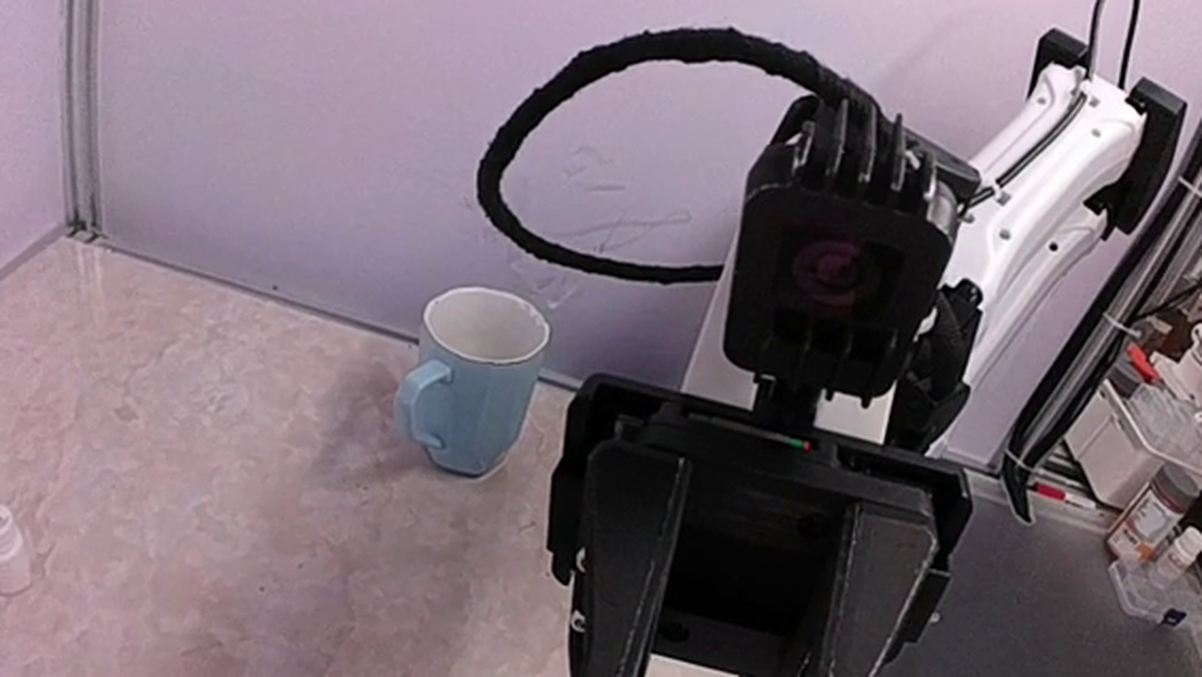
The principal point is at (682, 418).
Estimate the offset from the camera to the blue mug in centimeters, expressed along x right, y down, z forward.
=> (-13.5, -2.6, 44.2)
Where in 3D space is the bottle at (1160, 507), relative to the camera? Use the camera axes x right, y down, z forward and give the answer in centimeters.
=> (47.8, 8.9, 64.7)
